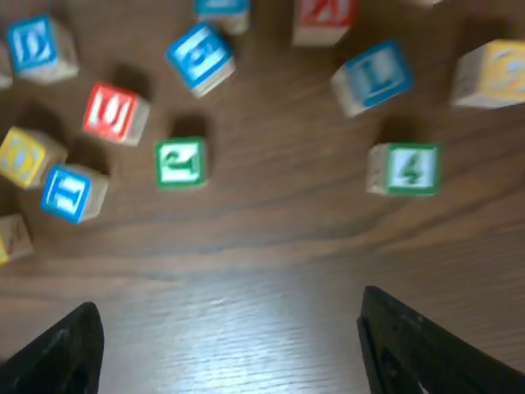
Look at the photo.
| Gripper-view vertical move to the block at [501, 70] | Up. |
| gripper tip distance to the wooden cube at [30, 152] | 199 millimetres. |
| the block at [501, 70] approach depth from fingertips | 139 millimetres. |
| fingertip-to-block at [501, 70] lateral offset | Right: 159 millimetres. |
